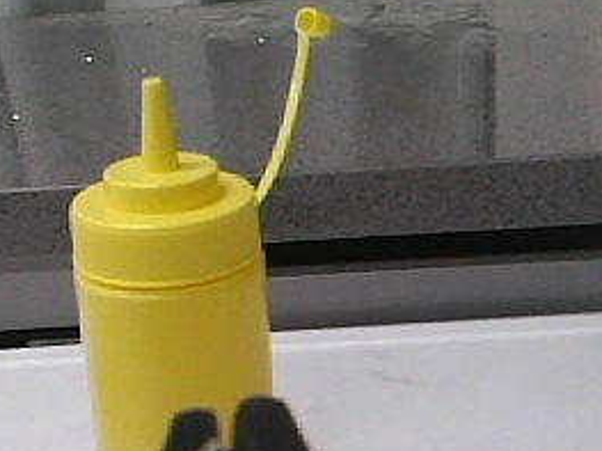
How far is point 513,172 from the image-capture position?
24.72 inches

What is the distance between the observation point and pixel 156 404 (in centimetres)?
36.4

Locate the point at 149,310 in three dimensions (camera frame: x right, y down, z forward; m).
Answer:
(-0.048, 0.027, 0.354)

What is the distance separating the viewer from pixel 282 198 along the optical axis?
0.627 metres

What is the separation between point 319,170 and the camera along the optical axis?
0.630 m

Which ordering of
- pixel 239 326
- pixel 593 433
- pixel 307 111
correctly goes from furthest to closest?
pixel 307 111
pixel 593 433
pixel 239 326

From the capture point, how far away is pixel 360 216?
2.076 ft

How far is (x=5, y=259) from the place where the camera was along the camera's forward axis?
2.092 feet

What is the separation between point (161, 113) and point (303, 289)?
31.2cm

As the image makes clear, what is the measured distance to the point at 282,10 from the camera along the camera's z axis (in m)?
1.136

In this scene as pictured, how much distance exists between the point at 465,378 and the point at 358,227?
4.01 inches

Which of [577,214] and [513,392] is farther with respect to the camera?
[577,214]

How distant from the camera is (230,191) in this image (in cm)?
37.4

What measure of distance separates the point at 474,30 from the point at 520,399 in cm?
47.8

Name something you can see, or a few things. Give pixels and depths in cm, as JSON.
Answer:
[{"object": "bottle", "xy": [170, 333], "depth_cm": 35.6}]

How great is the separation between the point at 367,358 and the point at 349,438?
0.081 m

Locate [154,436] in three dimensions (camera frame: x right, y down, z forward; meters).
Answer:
(-0.048, 0.069, 0.369)

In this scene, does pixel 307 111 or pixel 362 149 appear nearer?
pixel 362 149
